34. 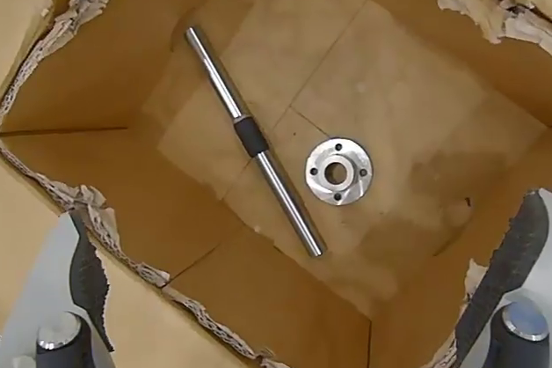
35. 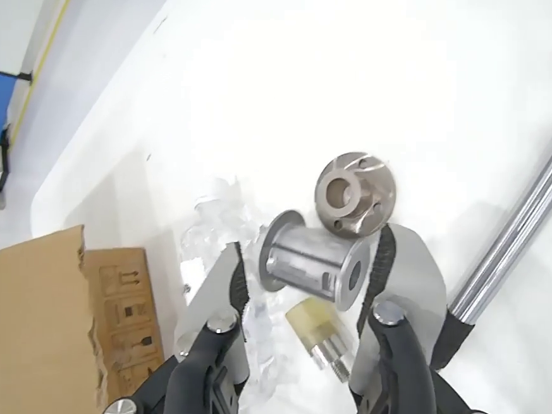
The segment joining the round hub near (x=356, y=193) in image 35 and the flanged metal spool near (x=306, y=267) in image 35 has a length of 52 mm.
